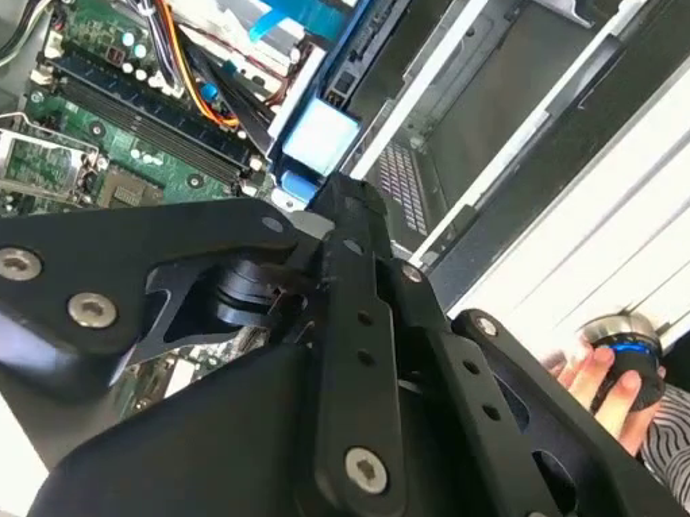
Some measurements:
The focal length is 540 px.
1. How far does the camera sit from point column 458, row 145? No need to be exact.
309 mm
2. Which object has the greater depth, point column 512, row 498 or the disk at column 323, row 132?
the disk at column 323, row 132
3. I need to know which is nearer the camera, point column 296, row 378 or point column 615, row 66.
point column 296, row 378
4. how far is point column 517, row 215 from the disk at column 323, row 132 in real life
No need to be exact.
82 mm
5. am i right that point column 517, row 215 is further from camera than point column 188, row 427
yes
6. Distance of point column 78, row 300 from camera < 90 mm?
yes
